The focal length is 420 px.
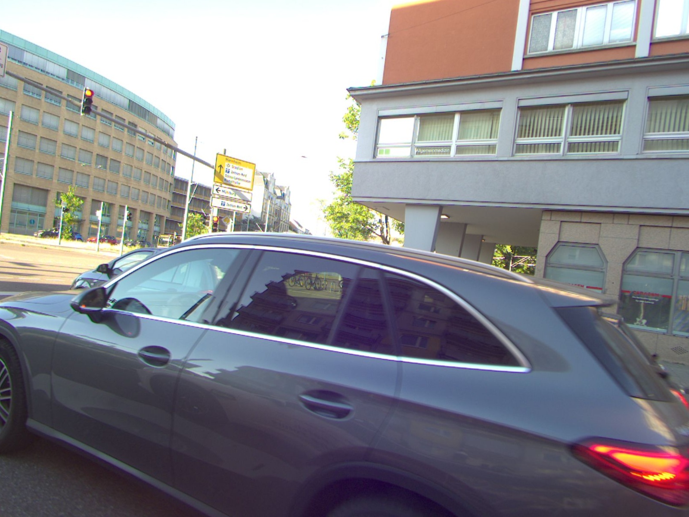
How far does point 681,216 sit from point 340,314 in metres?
13.1

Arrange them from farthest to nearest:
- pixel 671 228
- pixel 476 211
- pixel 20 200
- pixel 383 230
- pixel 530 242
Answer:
1. pixel 20 200
2. pixel 383 230
3. pixel 530 242
4. pixel 476 211
5. pixel 671 228

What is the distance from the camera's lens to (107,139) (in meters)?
69.0

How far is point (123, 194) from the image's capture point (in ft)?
241

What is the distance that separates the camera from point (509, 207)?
13980 mm

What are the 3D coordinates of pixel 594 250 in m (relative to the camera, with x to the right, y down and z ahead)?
(7.57, -0.22, 13.19)

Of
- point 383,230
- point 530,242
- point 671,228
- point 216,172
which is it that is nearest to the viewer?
point 671,228

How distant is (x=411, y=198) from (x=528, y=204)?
390 cm

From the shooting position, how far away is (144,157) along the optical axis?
255ft

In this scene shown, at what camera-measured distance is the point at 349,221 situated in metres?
28.8

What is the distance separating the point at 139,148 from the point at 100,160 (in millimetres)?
8940

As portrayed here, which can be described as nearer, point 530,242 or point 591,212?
point 591,212

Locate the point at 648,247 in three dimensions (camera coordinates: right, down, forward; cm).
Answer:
(868, -29, 1248)

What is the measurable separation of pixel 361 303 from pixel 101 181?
79.0 meters

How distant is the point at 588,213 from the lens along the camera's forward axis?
1316 cm

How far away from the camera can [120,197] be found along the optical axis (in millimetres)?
72634

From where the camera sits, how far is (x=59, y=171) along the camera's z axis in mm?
62527

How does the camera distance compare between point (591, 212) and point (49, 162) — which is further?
point (49, 162)

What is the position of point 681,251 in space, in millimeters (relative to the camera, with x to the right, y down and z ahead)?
(9353, -172, 12125)

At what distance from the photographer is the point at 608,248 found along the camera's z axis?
12877 mm

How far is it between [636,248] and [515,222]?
15.9ft

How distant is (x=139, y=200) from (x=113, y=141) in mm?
11139
